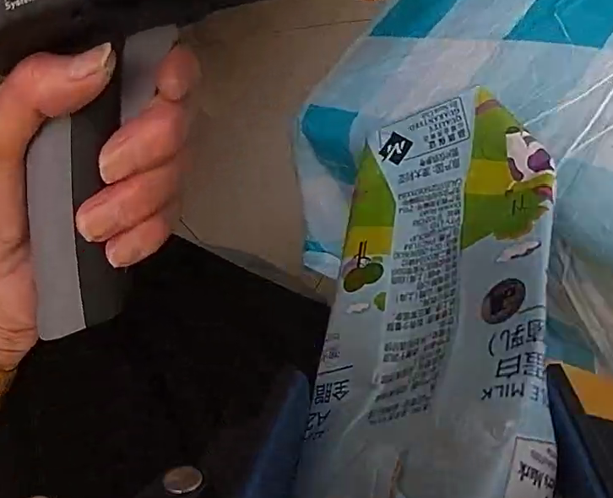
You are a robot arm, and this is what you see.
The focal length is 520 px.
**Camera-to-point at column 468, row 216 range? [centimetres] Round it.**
12 centimetres

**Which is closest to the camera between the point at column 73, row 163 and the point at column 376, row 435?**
the point at column 376, row 435

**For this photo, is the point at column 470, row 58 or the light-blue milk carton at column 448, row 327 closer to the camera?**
the light-blue milk carton at column 448, row 327

